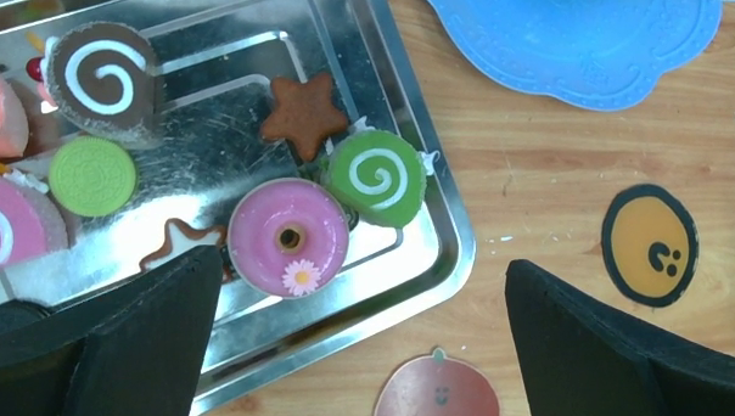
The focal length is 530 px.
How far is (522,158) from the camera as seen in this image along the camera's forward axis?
1.187ft

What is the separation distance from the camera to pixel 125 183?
29.1 centimetres

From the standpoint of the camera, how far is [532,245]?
36.3 cm

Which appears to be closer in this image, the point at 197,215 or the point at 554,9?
the point at 197,215

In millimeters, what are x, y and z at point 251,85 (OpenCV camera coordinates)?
(-71, -74, 318)

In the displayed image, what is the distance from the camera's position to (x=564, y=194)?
1.212 ft

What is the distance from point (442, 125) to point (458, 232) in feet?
0.234

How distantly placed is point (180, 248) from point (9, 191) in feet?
0.287

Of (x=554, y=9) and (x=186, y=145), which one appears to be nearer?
(x=186, y=145)

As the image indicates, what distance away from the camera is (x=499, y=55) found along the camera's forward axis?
13.52 inches

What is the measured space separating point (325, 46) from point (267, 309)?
0.167 metres

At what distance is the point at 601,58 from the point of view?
369 millimetres

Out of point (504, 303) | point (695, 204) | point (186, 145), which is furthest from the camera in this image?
point (695, 204)

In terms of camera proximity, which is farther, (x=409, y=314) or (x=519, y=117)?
(x=519, y=117)

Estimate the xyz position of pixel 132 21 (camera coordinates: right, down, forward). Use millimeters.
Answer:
(-137, -109, 301)

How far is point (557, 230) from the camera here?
368mm

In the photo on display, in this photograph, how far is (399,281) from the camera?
339 mm

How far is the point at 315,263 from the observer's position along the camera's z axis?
0.295m

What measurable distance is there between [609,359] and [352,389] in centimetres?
26.6

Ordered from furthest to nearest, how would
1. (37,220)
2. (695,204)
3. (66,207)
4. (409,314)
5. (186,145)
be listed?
(695,204)
(409,314)
(186,145)
(66,207)
(37,220)

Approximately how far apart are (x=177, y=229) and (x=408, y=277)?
14.5 cm

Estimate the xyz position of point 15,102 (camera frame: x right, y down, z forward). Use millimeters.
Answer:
(-180, -54, 264)

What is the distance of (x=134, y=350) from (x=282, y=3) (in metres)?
0.273
